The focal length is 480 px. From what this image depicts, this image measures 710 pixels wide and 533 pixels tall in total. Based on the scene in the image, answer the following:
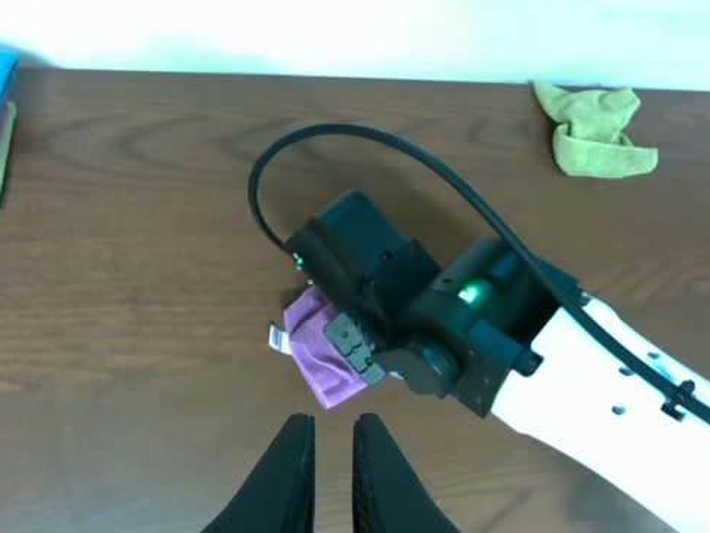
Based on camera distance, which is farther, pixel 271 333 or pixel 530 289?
pixel 271 333

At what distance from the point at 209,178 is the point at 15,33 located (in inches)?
9.66

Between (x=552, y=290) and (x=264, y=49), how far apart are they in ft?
1.60

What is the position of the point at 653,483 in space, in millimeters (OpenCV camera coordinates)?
(126, 92, 208)

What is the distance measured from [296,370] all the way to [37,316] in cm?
25.0

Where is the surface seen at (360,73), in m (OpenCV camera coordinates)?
(0.006, -0.263, 0.654)

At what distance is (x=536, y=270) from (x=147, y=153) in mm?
442

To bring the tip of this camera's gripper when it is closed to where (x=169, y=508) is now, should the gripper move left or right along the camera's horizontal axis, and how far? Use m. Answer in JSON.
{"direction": "left", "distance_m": 0.158}

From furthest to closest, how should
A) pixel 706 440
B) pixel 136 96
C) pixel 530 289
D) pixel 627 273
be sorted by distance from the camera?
pixel 627 273
pixel 136 96
pixel 530 289
pixel 706 440

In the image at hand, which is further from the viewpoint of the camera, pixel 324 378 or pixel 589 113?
pixel 589 113

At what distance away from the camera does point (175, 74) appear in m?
0.56

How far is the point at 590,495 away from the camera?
539mm

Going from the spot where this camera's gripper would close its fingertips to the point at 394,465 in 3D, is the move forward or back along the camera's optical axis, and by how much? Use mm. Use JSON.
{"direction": "back", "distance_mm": 24}

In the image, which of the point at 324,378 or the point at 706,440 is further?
the point at 324,378

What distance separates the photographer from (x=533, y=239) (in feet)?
2.11

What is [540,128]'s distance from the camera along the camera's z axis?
720mm

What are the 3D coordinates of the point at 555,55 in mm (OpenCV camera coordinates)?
(292, -308, 713)

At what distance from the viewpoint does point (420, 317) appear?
0.24m

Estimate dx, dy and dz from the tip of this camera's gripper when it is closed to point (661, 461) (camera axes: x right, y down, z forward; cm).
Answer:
(13.2, 4.6, 10.7)

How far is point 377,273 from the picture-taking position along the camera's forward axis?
0.28 metres

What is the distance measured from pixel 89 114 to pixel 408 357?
47.0 centimetres

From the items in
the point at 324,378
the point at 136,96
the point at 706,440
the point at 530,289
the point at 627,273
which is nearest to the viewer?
the point at 706,440

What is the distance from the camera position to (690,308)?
68.3cm

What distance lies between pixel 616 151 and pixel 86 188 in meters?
0.67

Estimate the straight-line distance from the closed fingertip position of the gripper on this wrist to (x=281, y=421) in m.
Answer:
0.40

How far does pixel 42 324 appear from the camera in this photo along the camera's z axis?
42.9 centimetres

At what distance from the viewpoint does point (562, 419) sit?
0.722ft
